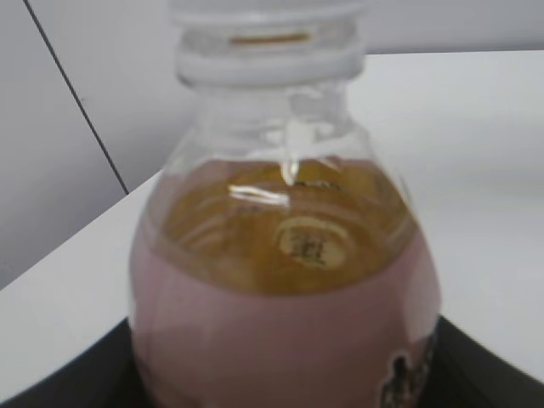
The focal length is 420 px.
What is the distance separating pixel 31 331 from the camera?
0.32 meters

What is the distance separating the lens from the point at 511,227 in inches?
11.06

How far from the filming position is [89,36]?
0.47 m

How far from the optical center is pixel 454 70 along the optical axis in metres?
0.50

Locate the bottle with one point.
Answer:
[286,280]

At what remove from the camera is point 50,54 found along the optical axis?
0.44 metres

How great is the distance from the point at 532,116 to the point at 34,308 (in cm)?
45.6

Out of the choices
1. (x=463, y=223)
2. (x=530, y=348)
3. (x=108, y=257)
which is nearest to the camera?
(x=530, y=348)

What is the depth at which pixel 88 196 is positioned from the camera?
51.0 centimetres

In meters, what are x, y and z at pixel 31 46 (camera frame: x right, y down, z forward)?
(-0.242, -0.145, 0.425)

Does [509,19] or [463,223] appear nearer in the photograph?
[463,223]

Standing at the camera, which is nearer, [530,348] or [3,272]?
[530,348]

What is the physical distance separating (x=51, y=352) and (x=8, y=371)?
3.1 centimetres

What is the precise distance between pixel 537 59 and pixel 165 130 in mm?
463

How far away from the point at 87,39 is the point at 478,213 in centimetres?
43.2

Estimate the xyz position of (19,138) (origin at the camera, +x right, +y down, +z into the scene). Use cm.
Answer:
(-25.9, -5.4, 43.3)

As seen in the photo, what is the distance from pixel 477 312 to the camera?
23.7cm

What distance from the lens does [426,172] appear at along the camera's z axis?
353mm
